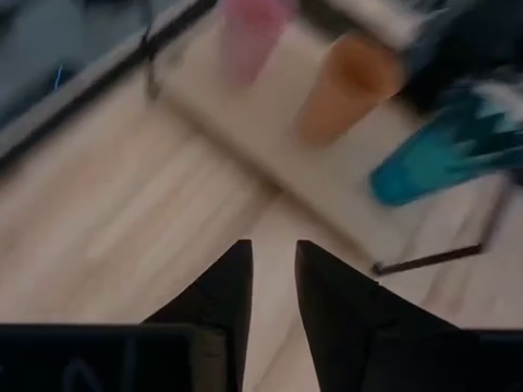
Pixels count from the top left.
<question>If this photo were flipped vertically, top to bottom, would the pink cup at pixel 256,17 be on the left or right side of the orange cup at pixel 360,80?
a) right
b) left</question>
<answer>b</answer>
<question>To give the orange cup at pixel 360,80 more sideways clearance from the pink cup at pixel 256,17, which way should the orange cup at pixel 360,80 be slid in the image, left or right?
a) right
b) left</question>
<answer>a</answer>
